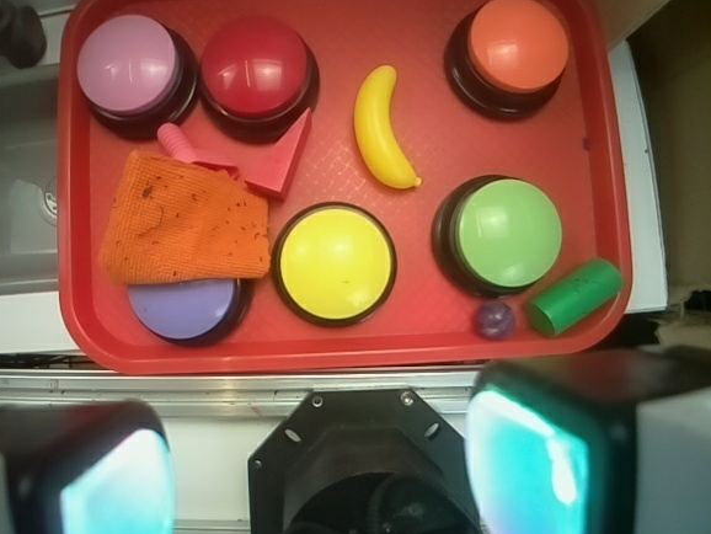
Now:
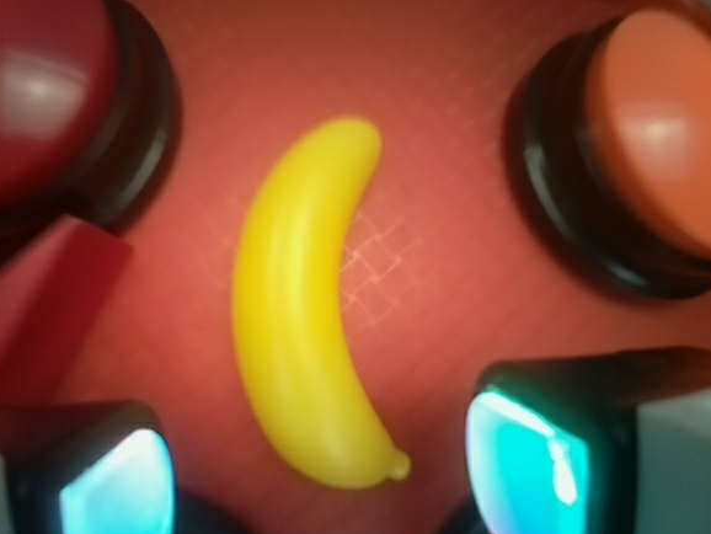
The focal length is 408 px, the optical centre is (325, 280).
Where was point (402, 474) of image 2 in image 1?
[418, 184]
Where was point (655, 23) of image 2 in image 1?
[495, 6]
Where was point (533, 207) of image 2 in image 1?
[459, 89]
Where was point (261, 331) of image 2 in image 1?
[368, 138]
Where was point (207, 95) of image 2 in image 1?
[326, 66]
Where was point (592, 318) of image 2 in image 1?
[489, 129]
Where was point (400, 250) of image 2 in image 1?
[408, 114]
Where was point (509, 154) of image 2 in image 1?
[448, 70]
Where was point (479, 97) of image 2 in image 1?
[433, 48]
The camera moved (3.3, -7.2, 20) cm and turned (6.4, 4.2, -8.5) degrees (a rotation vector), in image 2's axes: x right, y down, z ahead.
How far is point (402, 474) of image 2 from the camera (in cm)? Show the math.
Match in image 1: (418, 184)
Lens distortion: small
With the camera's turn undone = (418, 184) rotated by (-6.4, -4.2, 8.5) degrees = (395, 244)
Shift in y = 244 − 474 = -230 px
Pixels from centre = 244 − 280 = -36 px
Depth = (focal length × move down − pixels from centre × move ahead) ÷ shift = (408 × (-7.2) − (-36) × 20) ÷ (-230) = (-2937.6 − (-720)) ÷ (-230) = -2217.6 ÷ (-230) = 9.6 cm
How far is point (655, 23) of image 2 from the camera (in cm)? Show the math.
Match in image 1: (495, 6)
Lens distortion: too large to triangulate
Estimated depth ≈ 9.8 cm
